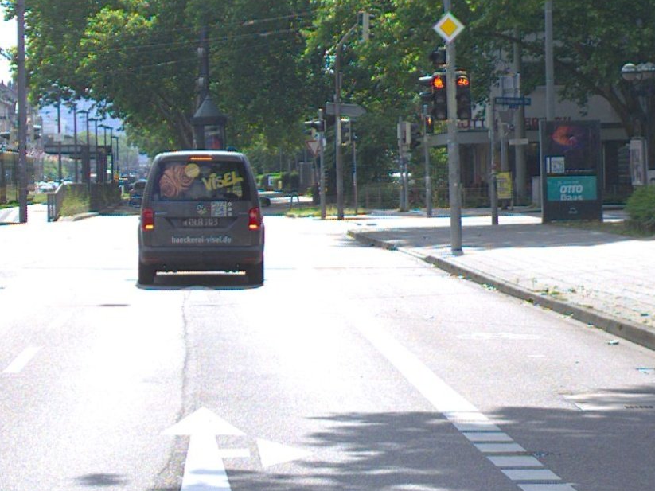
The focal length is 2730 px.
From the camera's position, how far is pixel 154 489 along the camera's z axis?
13101 mm

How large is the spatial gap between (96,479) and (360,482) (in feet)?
4.34

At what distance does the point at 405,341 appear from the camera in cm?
2499

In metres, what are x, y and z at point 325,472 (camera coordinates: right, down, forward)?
(-0.01, 1.14, 13.88)

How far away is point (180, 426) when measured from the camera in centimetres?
1641

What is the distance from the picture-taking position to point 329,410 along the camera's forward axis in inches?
699

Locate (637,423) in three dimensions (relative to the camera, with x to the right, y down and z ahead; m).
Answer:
(1.93, 1.10, 16.95)

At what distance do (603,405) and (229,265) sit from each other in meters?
19.2

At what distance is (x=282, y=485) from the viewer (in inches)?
523

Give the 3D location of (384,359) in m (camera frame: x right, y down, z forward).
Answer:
(0.47, 0.94, 22.68)

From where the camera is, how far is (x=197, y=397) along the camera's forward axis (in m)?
18.6

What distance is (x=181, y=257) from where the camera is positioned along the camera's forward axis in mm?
37020

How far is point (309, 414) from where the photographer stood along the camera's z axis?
17361 mm

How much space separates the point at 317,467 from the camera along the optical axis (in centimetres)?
1418
